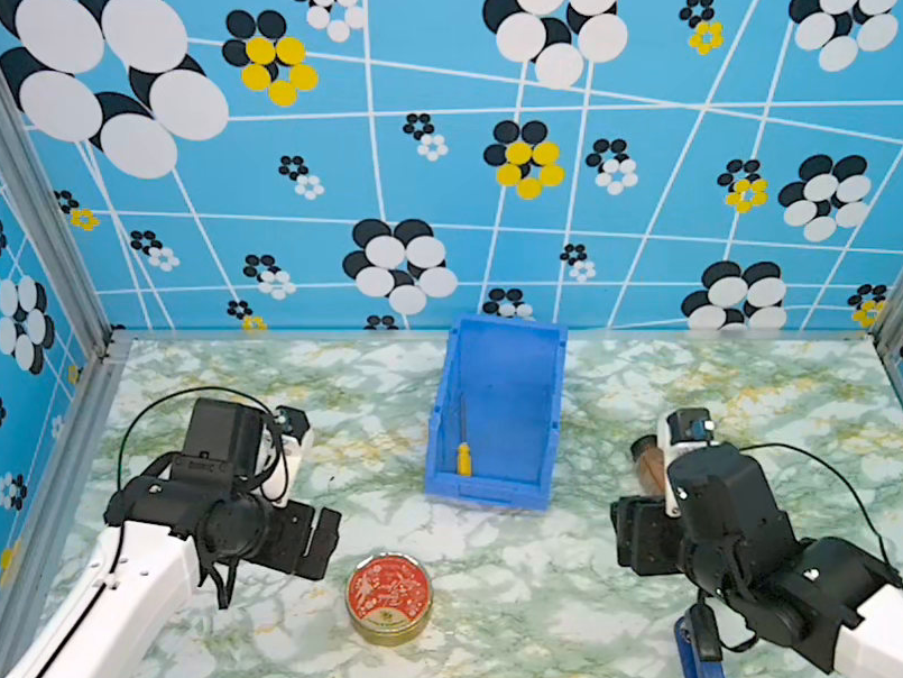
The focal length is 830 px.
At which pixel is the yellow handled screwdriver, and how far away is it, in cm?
(466, 459), 106.3 cm
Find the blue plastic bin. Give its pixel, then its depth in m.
(500, 400), 1.165 m
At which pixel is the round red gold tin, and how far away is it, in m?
(389, 596), 0.920 m
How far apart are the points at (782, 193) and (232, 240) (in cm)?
74.2
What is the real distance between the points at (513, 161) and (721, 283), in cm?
37.1
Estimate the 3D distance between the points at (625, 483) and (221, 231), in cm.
64.0
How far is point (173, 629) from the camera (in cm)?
94.1
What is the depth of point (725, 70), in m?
0.958
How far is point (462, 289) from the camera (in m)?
1.212
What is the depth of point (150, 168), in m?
1.058
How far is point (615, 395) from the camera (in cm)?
116.0
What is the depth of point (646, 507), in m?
0.719
